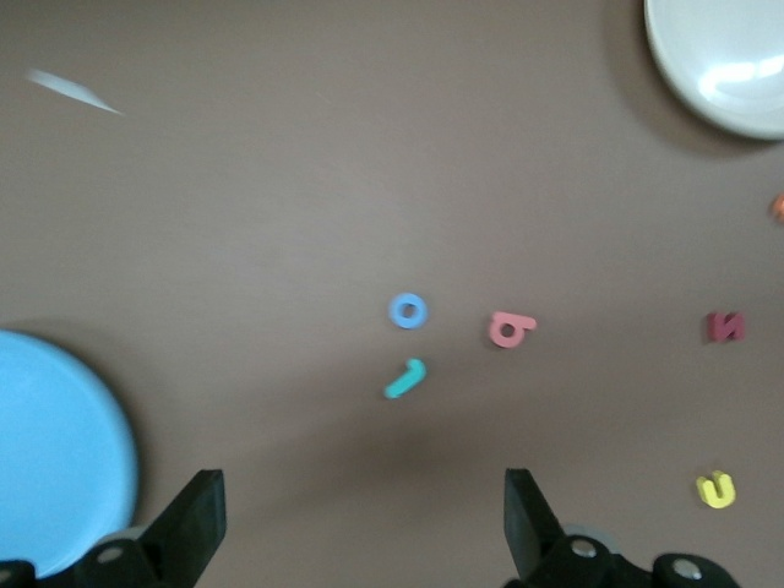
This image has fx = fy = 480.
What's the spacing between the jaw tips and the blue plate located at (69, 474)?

Approximately 0.266 metres.

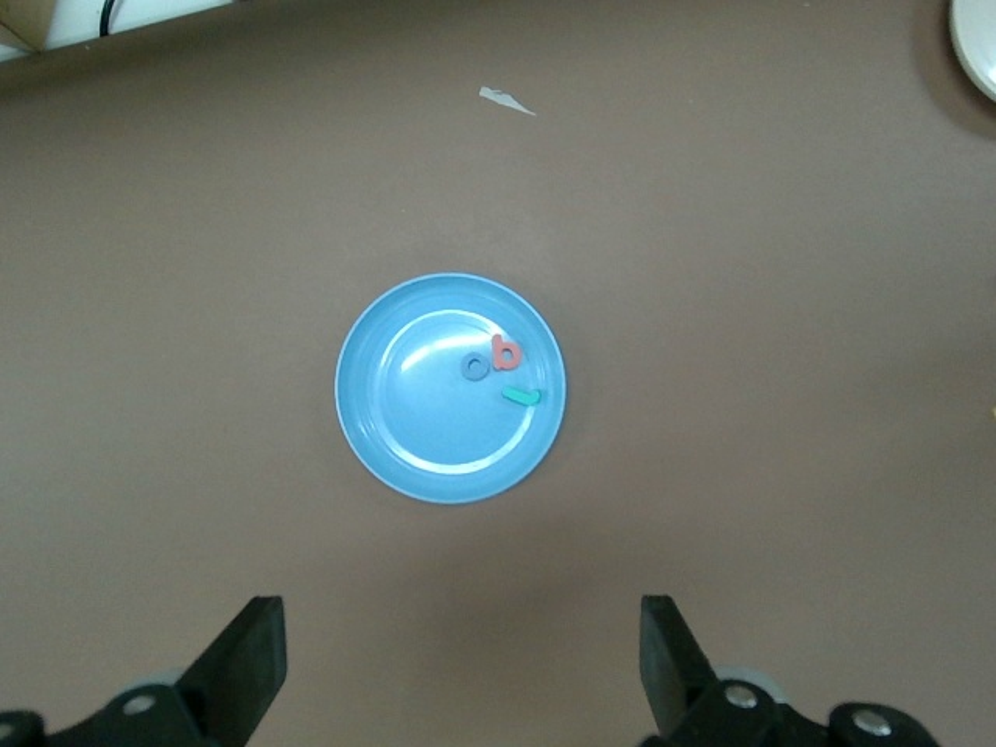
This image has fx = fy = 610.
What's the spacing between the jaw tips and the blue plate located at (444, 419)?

Approximately 0.376 metres.

